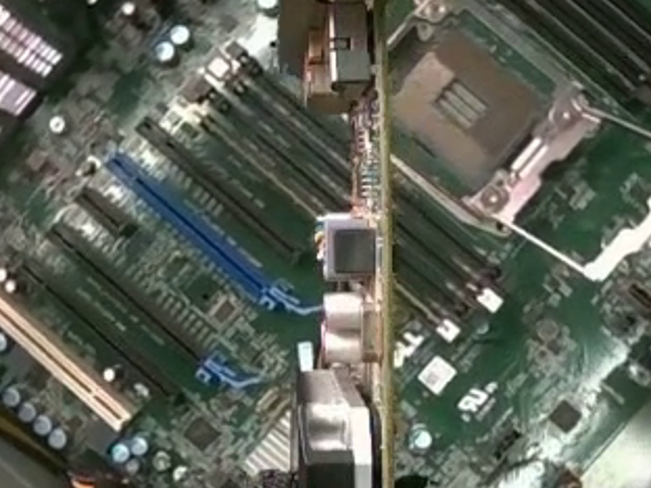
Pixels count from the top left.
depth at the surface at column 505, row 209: 346 mm
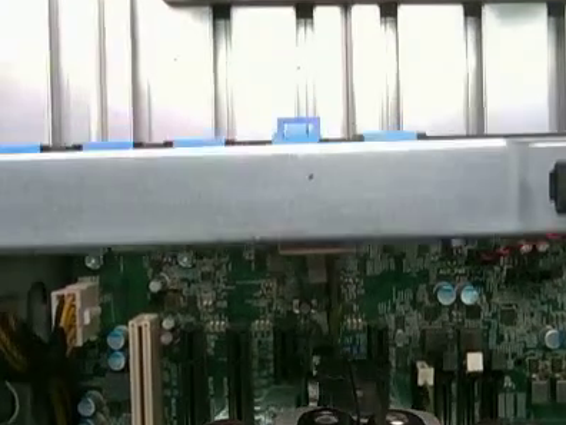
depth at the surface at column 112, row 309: 257 mm
